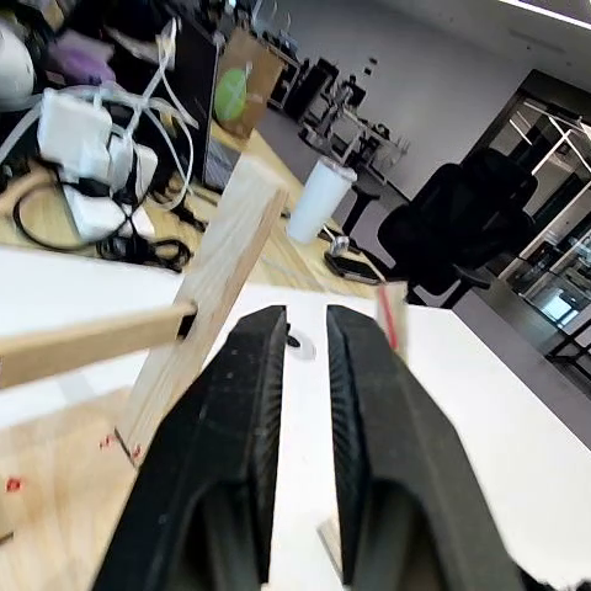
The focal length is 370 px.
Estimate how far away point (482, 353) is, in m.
0.937
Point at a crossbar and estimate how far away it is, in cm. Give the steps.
Position in the image: (78, 346)
Endpoints: (75, 323), (83, 366)
Apparent size = √((83 − 75)² + (366 − 323)²) = 44 px
Real size ≈ 2.4 cm
Distance from the camera = focal length × real size ÷ apparent size = 370 × 2.4 ÷ 44 = 20.2 cm
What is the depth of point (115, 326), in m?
0.209
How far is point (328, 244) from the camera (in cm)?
99.4
